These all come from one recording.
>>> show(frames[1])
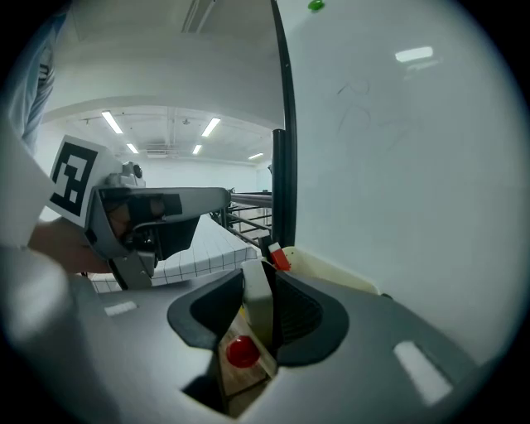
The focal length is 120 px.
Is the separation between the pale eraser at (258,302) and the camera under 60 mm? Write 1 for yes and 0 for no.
0

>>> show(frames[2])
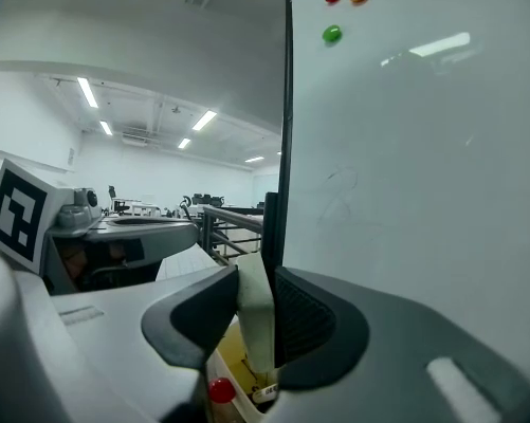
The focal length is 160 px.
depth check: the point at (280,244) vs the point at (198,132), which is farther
The point at (198,132)

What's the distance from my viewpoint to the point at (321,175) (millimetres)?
Approx. 173 mm

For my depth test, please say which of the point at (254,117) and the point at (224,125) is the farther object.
The point at (224,125)

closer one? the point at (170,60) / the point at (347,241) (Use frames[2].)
The point at (347,241)

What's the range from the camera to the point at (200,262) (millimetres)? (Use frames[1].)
Approx. 519 mm

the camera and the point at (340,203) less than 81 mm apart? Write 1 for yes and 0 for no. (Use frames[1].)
0

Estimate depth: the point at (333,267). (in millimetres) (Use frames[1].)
Approx. 127 mm

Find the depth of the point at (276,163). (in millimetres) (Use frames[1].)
Approx. 168 mm

